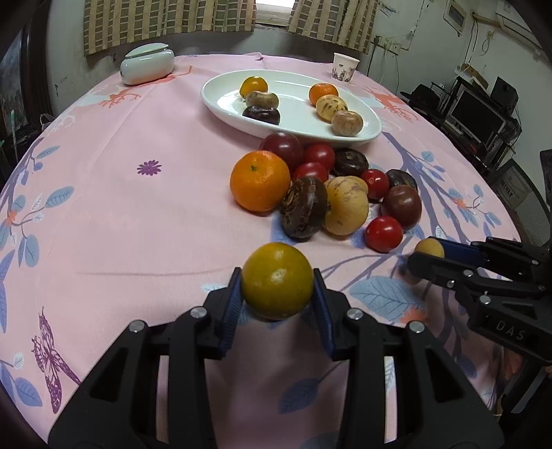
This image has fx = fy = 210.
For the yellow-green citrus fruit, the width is 0.036 m.
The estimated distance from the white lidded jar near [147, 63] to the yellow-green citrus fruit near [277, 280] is 0.506 m.
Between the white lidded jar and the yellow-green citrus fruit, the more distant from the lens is the white lidded jar.
